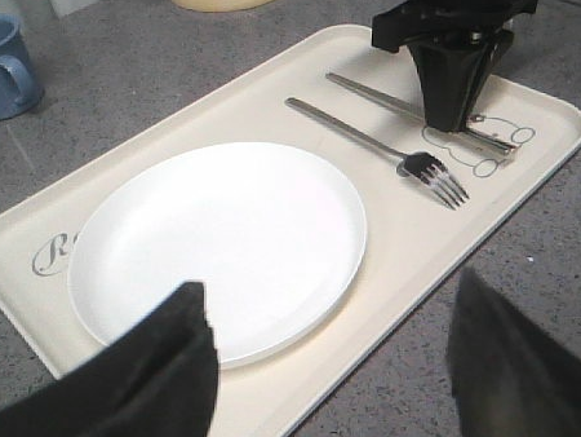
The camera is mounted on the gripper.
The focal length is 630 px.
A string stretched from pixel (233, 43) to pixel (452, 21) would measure 285 millimeters.
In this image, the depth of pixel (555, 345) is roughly 91 millimeters.
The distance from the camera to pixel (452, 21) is 391 millimeters.
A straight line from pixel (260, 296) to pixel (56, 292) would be 132 millimeters long.
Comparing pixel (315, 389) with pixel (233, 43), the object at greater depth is pixel (233, 43).
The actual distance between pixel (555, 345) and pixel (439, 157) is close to 369 millimeters.
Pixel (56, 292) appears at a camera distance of 415 millimeters.
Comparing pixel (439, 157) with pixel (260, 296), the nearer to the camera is pixel (260, 296).
